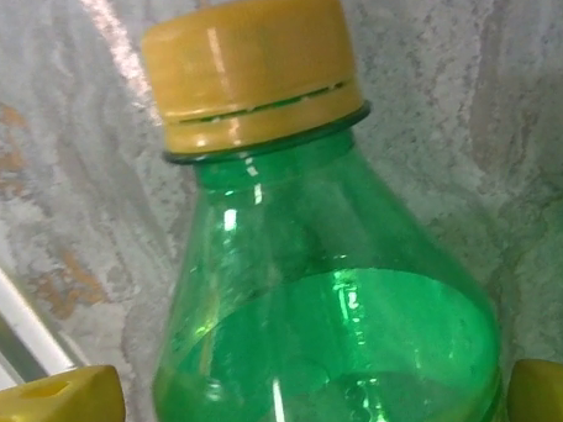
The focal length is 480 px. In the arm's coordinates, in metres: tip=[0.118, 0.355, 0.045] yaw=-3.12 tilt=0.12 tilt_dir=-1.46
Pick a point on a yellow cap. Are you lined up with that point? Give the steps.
Yellow cap: pixel (251, 70)
Spot straight below the gripper: (316, 386)
Gap right in the picture ≈ -0.009 m
Gap up in the picture ≈ 0.060 m
Picture right, in the arm's axes = (cos(yaw), sin(yaw)) = (cos(-3.12), sin(-3.12)) = (-1.000, -0.022)
Picture up, in the arm's axes = (-sin(yaw), cos(yaw)) = (0.022, -1.000)
Move = gap right * picture right + gap up * picture up = -0.009 * (-1.000, -0.022) + 0.060 * (0.022, -1.000) = (0.010, -0.060) m
Goal = tip + move = (0.118, 0.355) + (0.010, -0.060) = (0.128, 0.295) m
Length of the move = sqrt(0.010^2 + (-0.060)^2) = 0.061 m
Lined up (within 0.02 m)? 0.061 >= 0.02, so no
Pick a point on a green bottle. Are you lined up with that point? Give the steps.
Green bottle: pixel (327, 369)
Spot straight below the gripper: (316, 386)
Gap right in the picture ≈ 0.001 m
Gap up in the picture ≈ 0.018 m
Picture right, in the arm's axes = (cos(yaw), sin(yaw)) = (cos(-3.12), sin(-3.12)) = (-1.000, -0.022)
Picture up, in the arm's axes = (-sin(yaw), cos(yaw)) = (0.022, -1.000)
Move = gap right * picture right + gap up * picture up = 0.001 * (-1.000, -0.022) + 0.018 * (0.022, -1.000) = (-0.001, -0.018) m
Goal = tip + move = (0.118, 0.355) + (-0.001, -0.018) = (0.117, 0.337) m
Length of the move = sqrt((-0.001)^2 + (-0.018)^2) = 0.018 m
Lined up (within 0.02 m)? 0.018 < 0.02, so yes
